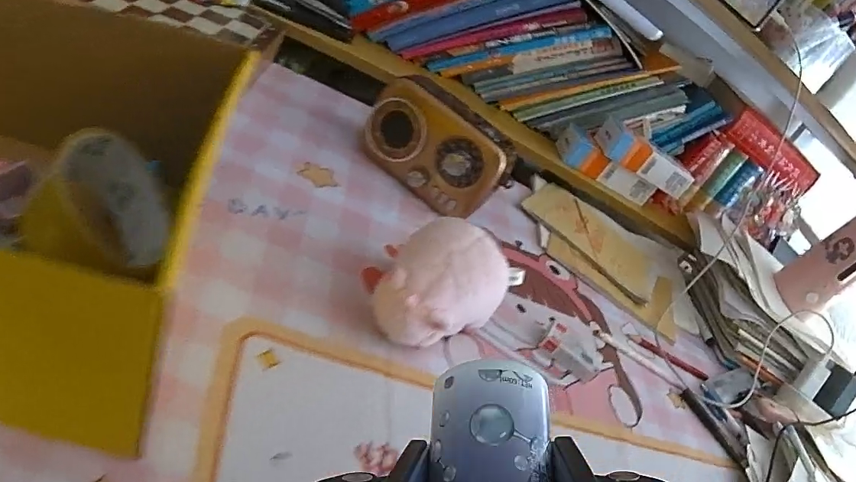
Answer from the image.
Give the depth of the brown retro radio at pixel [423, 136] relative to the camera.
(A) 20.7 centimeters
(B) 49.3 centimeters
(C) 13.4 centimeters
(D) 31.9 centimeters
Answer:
(B) 49.3 centimeters
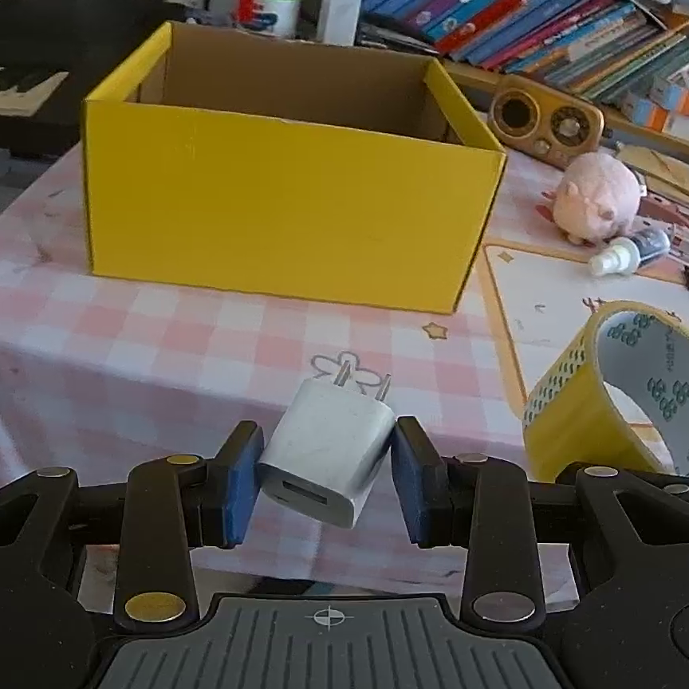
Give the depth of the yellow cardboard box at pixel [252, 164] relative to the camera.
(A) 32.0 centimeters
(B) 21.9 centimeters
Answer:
(A) 32.0 centimeters
